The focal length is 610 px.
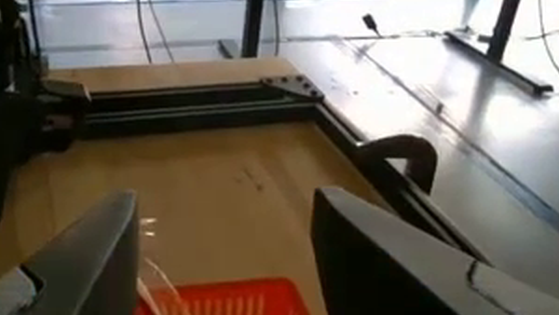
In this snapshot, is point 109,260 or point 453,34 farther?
point 453,34

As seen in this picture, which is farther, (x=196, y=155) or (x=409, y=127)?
(x=409, y=127)

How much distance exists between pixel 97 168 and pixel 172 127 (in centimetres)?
10.8

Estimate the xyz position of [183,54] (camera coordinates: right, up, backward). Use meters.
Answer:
(-0.466, 0.496, -2.861)

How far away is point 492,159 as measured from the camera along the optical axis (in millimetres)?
2530

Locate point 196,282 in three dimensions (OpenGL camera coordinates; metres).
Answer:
(-0.065, -0.096, -0.470)

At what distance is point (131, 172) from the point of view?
0.578 m

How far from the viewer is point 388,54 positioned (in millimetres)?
3335

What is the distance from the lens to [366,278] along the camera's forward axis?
8.7 cm

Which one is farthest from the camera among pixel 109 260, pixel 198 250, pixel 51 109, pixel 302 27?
pixel 302 27

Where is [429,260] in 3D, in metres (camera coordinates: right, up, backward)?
(0.018, -0.013, -0.081)

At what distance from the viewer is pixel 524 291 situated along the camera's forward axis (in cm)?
7.4

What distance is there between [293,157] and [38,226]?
0.273 metres

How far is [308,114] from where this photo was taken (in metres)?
0.716

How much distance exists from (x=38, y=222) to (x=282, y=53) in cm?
273.2

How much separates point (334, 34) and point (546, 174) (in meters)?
1.367

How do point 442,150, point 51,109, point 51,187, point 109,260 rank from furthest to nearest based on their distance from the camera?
point 442,150
point 51,187
point 51,109
point 109,260

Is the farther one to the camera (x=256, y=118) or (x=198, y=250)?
(x=256, y=118)

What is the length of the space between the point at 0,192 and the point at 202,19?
10.082 feet

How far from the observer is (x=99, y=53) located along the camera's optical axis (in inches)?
108.35

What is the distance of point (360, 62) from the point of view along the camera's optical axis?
125.28 inches

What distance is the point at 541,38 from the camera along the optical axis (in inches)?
149.41

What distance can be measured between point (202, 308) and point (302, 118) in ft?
1.195
